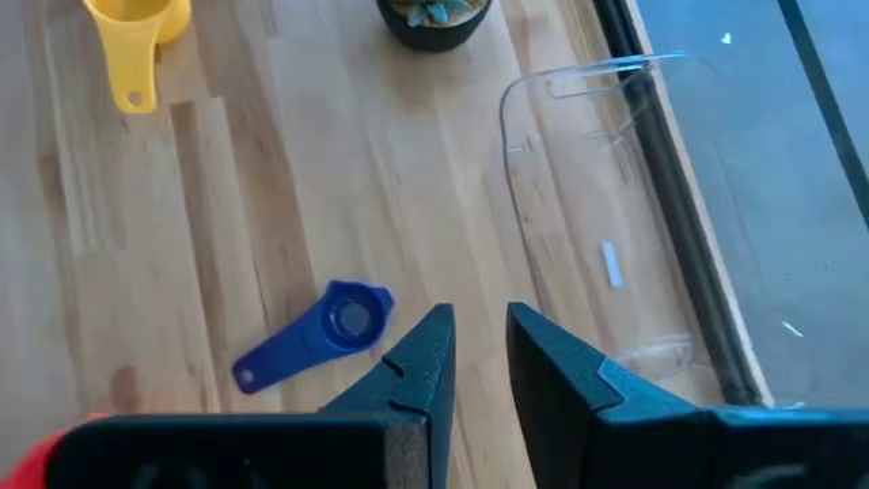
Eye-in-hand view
Please state the horizontal and vertical adjustment that aligns the gripper's axis with the blue measuring scoop. Roughly is fine. Answer in a sentence.
=> The offset is 10 cm to the left and 12 cm down.
relative position of the basket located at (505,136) wrt fingertips in gripper coords
Roughly is fine. Reply in plain English.
=> About 5 cm to the right, 1 cm up and 32 cm forward.
Please tell me the depth of the blue measuring scoop as seen from the camera. Roughly is fine. Tell me briefly.
=> That's 33 cm.
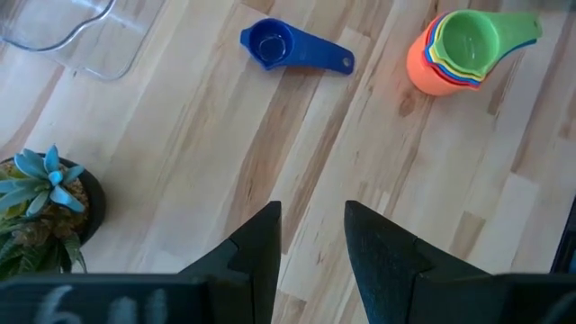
Please state the horizontal and vertical adjustment that aligns the gripper's axis with the small blue-purple scoop cup. Roughly is fine. Answer in a sentence.
=> The offset is 1 cm to the left and 7 cm up.
Please tell me the depth of the small blue-purple scoop cup as seen from the camera. Roughly is fine. Tell me briefly.
=> That's 33 cm.
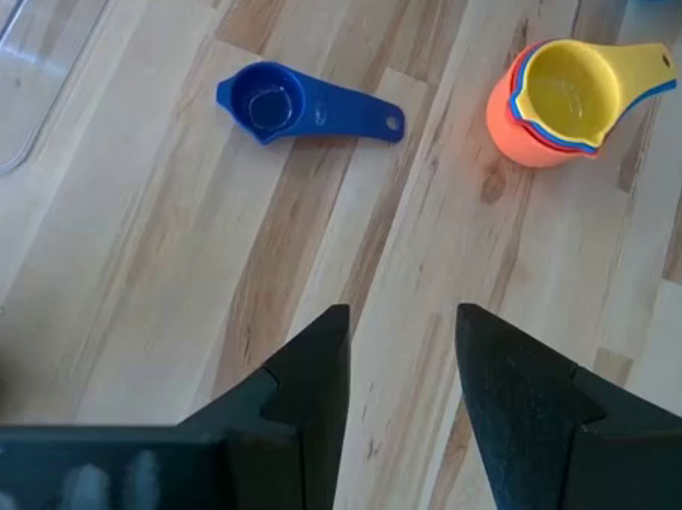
Please state the horizontal and vertical adjustment that aligns the gripper's axis with the yellow cup located at (584,85). Roughly is fine. Answer in a sentence.
=> The offset is 14 cm to the right and 4 cm up.
Please tell me the depth of the yellow cup located at (584,85) as seen from the camera. Roughly is fine. Tell me briefly.
=> That's 34 cm.
